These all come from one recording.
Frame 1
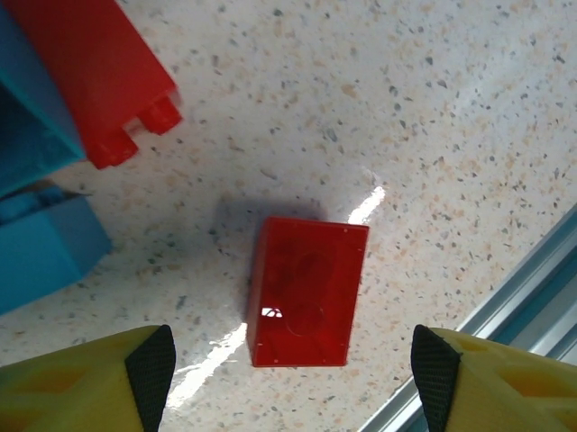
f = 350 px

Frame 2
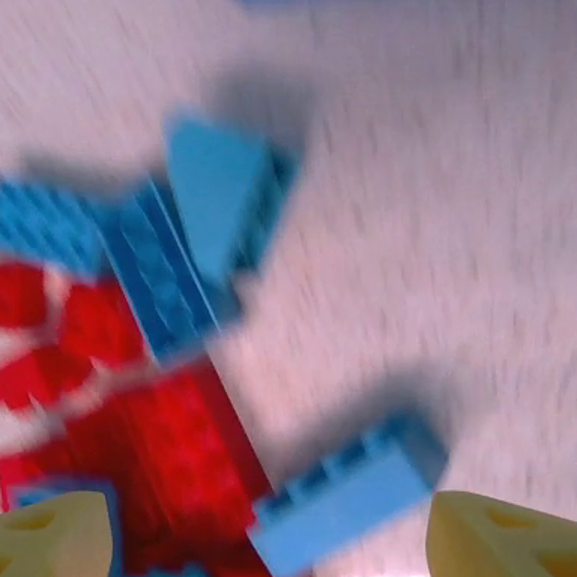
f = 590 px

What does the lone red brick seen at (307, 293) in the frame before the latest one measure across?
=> The real-world width of the lone red brick seen at (307, 293) in the frame before the latest one is close to 36 millimeters.
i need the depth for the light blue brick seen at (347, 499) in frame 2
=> The distance from the camera to the light blue brick seen at (347, 499) in frame 2 is 181 millimeters.
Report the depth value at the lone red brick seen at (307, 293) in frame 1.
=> The z-distance from the camera to the lone red brick seen at (307, 293) in frame 1 is 112 millimeters.
